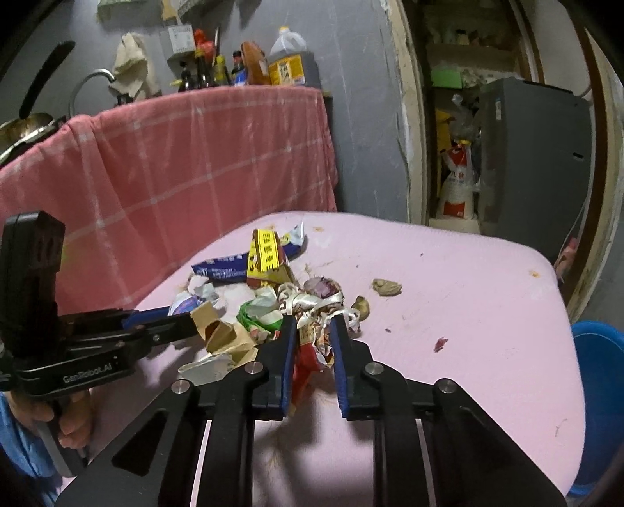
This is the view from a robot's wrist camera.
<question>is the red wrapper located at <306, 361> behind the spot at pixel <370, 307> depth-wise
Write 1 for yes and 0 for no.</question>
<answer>0</answer>
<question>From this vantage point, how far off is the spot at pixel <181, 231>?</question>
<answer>32.0 cm</answer>
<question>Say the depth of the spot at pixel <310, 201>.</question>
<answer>57.7 cm</answer>
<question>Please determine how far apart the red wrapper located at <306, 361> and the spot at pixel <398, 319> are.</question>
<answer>9.0 cm</answer>
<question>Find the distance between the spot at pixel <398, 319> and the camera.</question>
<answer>17.2 cm</answer>
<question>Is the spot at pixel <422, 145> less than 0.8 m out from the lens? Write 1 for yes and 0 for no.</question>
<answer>1</answer>
